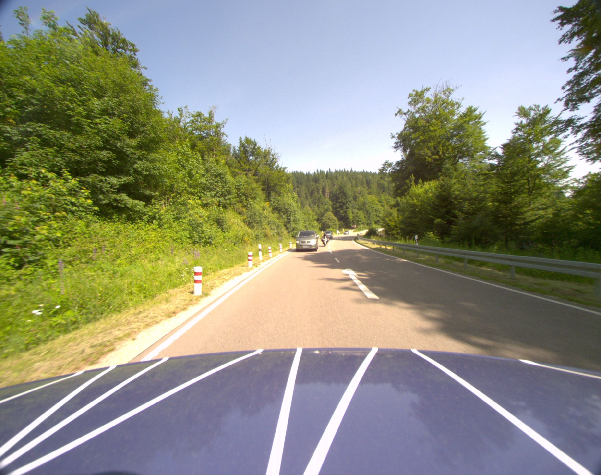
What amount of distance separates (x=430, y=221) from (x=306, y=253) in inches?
540

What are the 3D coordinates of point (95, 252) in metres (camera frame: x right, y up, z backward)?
(-6.28, -0.47, -6.81)

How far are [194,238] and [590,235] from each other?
21480 millimetres

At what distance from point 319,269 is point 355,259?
165 inches

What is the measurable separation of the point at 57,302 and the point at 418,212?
30.5m

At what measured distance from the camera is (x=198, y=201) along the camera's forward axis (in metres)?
21.2

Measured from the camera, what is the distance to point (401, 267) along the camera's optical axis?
1057cm

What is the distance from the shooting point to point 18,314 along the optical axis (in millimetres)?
4158

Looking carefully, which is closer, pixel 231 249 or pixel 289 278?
pixel 289 278

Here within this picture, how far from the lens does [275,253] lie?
21154 mm

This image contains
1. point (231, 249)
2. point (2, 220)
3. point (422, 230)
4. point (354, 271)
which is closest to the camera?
point (2, 220)

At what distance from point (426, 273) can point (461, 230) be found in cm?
913

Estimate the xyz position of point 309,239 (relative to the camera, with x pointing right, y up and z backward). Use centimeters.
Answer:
(82, -17, -2092)

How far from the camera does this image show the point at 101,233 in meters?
10.4

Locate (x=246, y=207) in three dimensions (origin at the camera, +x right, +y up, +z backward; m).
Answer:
(-7.65, 4.23, -31.81)

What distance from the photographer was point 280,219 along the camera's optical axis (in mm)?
39302

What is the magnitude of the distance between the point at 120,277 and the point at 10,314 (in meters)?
2.74

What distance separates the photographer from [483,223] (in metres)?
15.5

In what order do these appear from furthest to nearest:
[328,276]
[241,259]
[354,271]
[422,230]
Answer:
1. [422,230]
2. [241,259]
3. [354,271]
4. [328,276]

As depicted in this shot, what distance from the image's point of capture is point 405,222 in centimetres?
2828

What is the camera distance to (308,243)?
807 inches

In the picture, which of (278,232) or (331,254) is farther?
(278,232)

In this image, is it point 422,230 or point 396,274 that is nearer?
point 396,274
